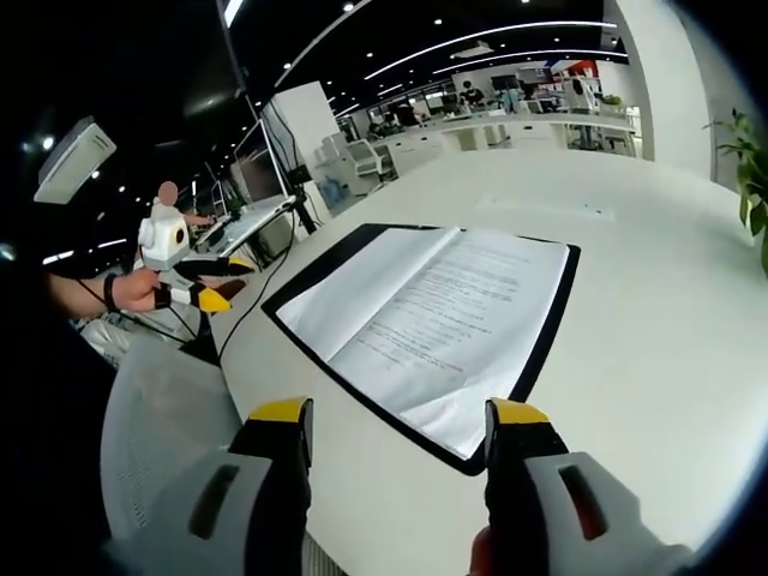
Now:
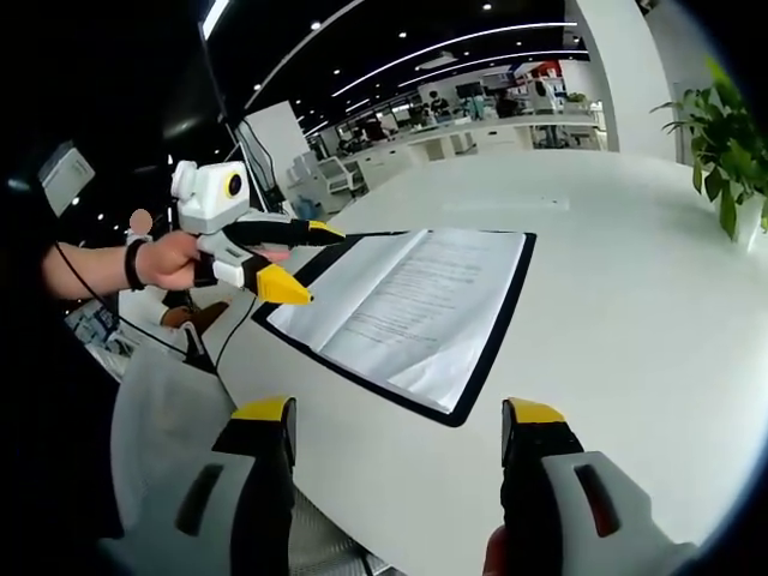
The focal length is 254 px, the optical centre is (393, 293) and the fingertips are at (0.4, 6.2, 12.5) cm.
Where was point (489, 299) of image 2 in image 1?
[527, 321]
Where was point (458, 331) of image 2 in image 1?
[489, 361]
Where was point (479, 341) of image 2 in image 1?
[512, 374]
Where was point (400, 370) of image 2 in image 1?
[417, 403]
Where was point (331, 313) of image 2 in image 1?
[344, 318]
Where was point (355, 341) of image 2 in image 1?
[369, 356]
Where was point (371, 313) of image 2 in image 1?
[389, 325]
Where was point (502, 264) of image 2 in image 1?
[543, 280]
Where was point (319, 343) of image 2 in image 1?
[329, 352]
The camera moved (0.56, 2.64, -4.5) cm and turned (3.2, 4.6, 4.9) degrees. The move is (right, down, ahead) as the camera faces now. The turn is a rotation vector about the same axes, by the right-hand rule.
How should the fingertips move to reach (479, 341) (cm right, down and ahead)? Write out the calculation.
Match in image 1: (512, 374)
Lens distortion: too large to triangulate
Estimated depth ~ 23.9 cm
Right of the camera ~ 8.5 cm
Down from the camera ~ 4.7 cm
Offset = (right, down, depth) - fingertips = (8.5, 4.7, 23.9) - (0.4, 6.2, 12.5) = (8.1, -1.5, 11.4) cm
Between the fingers? no
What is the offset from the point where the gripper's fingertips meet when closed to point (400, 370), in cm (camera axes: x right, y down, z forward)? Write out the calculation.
Match in image 1: (417, 403)
Lens distortion: too large to triangulate
Estimated depth ~ 24.1 cm
Right of the camera ~ 0.6 cm
Down from the camera ~ 7.5 cm
Offset = (right, down, depth) - fingertips = (0.6, 7.5, 24.1) - (0.4, 6.2, 12.5) = (0.2, 1.3, 11.6) cm
Between the fingers? no
